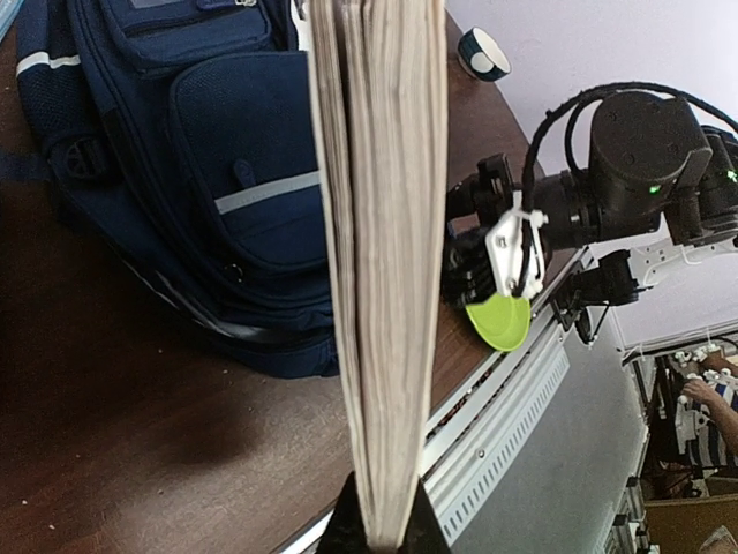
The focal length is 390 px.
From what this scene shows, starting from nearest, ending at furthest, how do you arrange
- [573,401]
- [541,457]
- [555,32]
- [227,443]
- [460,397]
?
[227,443] < [460,397] < [541,457] < [573,401] < [555,32]

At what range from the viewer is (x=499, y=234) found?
20.4 centimetres

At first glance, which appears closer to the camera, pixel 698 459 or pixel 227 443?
pixel 227 443

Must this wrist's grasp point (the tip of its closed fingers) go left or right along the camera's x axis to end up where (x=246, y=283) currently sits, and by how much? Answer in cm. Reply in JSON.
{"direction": "left", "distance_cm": 8.1}

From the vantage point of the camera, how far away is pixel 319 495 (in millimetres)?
271

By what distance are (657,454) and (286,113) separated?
5.165 ft

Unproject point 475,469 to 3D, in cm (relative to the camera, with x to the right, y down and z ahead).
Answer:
(10.5, 19.5, 38.1)

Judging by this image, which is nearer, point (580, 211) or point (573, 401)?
point (580, 211)

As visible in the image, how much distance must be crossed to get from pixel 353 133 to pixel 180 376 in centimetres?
24.0

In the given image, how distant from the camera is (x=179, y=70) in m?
0.206

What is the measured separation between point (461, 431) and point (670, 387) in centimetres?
118.4

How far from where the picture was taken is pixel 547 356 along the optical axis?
1.752 ft

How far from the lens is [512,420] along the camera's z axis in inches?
17.40

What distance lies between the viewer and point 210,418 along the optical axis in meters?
0.238

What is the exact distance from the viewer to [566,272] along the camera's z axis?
0.667m

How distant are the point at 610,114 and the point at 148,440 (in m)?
0.333

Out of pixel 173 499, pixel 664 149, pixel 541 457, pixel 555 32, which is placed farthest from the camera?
pixel 555 32

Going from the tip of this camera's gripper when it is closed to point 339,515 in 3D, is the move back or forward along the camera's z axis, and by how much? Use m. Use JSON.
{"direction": "back", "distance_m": 0.022}

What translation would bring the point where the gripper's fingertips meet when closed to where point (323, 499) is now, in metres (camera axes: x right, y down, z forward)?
(-0.044, 0.111, 0.179)

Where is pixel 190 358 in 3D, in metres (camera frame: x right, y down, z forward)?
(-0.128, 0.047, 0.242)

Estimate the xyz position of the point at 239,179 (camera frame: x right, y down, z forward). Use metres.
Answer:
(-0.082, -0.065, 0.214)

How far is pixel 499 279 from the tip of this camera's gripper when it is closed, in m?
0.141

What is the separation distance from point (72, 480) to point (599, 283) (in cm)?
71.6

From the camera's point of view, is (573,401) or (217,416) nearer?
(217,416)

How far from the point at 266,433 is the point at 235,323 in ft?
0.293

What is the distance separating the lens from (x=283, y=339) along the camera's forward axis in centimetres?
24.2

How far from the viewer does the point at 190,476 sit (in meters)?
0.218
